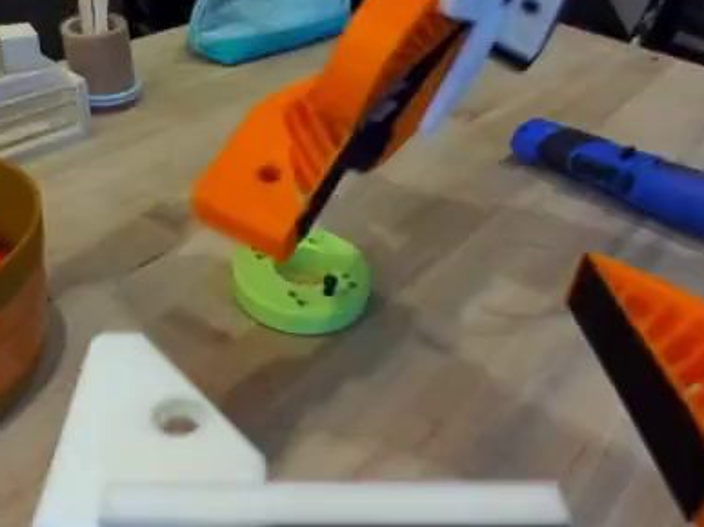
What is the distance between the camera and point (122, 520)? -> I'd say 83 mm.
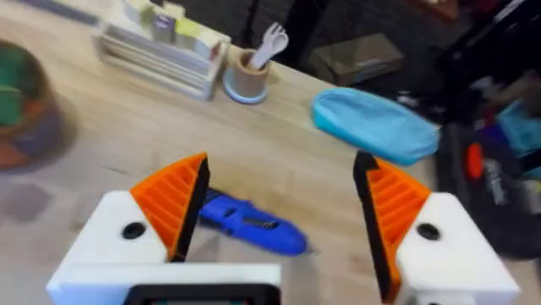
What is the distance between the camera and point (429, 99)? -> I'd say 2163 mm.
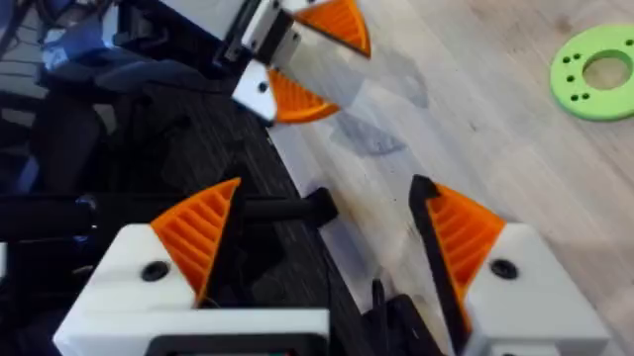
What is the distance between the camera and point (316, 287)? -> I'd say 1454 mm.
